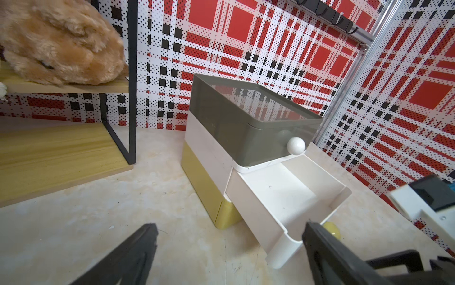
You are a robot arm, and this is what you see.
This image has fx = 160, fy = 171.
**If only the right half of the picture were blacked out, would the white knob be mostly blacked out too?
(a) no
(b) yes**
b

**Would turning the camera left swing it away from or toward the white knob?
(a) away from
(b) toward**
a

